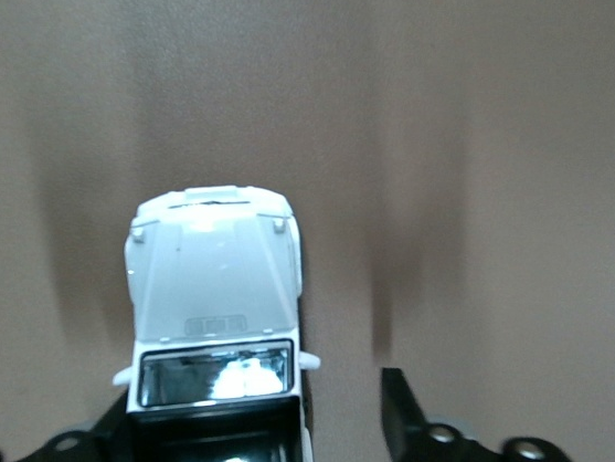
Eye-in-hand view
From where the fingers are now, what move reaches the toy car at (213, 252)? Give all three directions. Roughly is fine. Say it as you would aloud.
left fifteen millimetres; up fifty-six millimetres; back thirty-one millimetres
